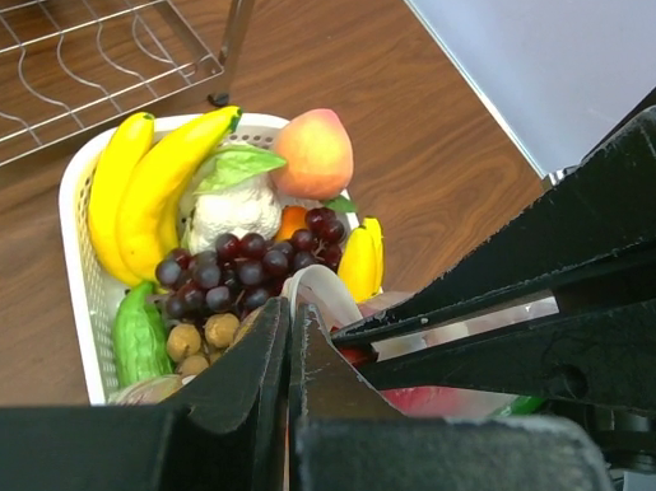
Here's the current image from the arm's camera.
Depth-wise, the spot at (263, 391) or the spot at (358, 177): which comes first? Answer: spot at (263, 391)
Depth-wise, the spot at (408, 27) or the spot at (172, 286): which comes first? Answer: spot at (172, 286)
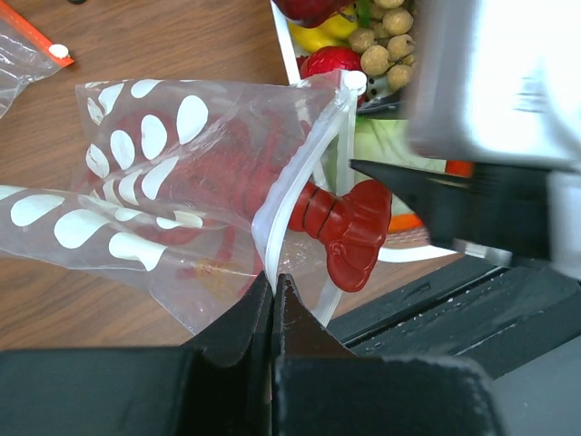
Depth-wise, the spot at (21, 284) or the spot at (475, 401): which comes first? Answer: spot at (475, 401)
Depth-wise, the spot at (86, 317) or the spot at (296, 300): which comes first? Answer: spot at (296, 300)
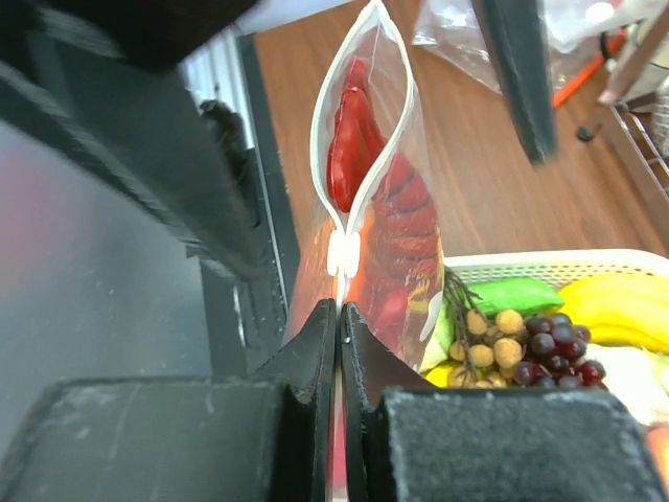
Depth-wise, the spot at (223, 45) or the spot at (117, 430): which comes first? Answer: spot at (117, 430)
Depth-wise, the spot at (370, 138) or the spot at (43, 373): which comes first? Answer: spot at (370, 138)
